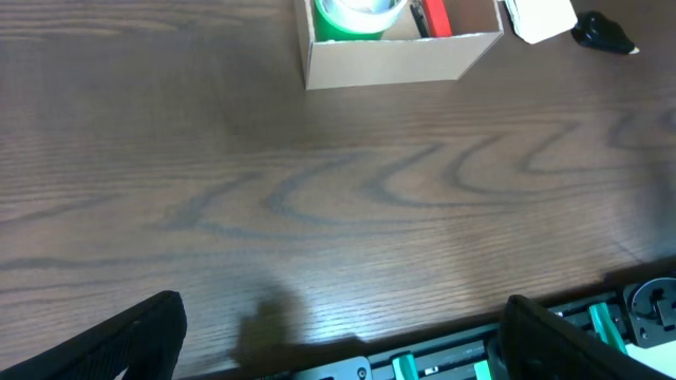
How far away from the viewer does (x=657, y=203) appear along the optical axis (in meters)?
0.439

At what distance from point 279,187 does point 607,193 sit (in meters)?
0.410

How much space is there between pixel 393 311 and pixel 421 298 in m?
0.035

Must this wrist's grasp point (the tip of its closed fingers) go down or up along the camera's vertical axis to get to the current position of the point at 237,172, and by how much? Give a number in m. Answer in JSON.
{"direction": "up", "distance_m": 0.053}

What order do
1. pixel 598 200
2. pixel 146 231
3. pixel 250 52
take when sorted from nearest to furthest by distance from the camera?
pixel 146 231, pixel 250 52, pixel 598 200

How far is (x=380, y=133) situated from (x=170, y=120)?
23.3 cm

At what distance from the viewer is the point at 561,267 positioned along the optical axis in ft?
1.331

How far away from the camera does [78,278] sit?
0.332 meters

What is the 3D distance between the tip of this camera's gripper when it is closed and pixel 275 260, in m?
0.278

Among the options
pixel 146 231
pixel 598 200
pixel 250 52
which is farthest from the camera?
pixel 598 200

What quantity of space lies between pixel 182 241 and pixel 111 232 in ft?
0.228

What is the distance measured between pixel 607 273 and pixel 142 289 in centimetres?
52.8

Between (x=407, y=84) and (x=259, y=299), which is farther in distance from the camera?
(x=407, y=84)

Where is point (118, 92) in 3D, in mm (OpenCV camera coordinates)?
(-240, -106, 366)

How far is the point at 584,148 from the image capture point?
0.437 m

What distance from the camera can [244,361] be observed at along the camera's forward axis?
1.118 feet

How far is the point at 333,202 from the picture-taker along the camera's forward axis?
0.380 m

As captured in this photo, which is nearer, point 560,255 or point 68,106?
point 68,106

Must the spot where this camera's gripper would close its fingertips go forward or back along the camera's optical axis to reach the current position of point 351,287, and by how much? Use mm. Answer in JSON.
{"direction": "forward", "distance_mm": 272}

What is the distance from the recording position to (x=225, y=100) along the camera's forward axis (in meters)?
0.382

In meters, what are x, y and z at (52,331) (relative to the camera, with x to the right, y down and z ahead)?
(-0.274, 0.134, 0.322)

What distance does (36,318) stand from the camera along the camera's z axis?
322mm

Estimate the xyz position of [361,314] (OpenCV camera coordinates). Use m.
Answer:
(0.022, 0.132, 0.364)

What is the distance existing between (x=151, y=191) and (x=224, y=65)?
16.0 centimetres

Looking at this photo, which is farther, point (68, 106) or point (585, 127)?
point (585, 127)

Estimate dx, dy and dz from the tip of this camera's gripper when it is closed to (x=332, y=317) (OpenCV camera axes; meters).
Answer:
(-0.009, 0.099, 0.265)

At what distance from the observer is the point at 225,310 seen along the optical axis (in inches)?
13.63
